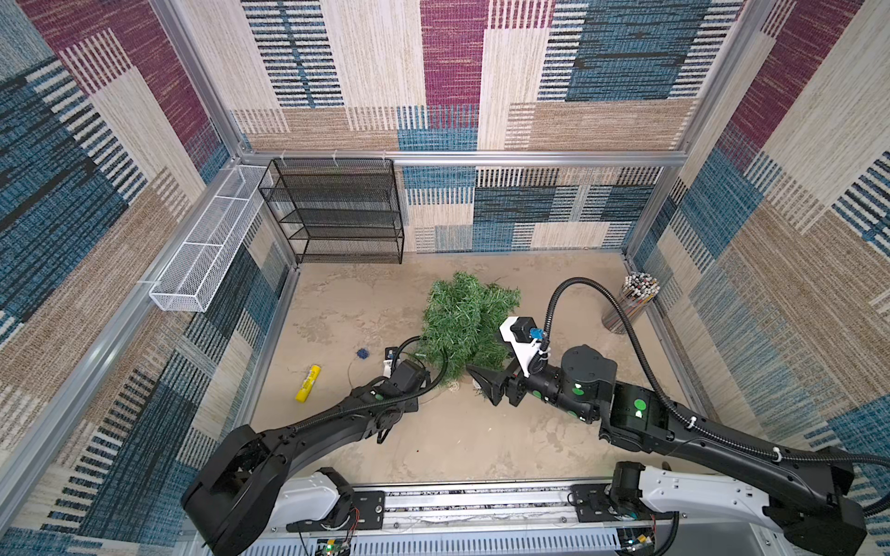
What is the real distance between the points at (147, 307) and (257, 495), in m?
0.441
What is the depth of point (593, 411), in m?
0.502
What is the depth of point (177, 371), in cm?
74.2
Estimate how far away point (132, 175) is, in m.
0.641
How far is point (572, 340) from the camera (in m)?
1.015
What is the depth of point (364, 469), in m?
0.809
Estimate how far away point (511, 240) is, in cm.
124.6
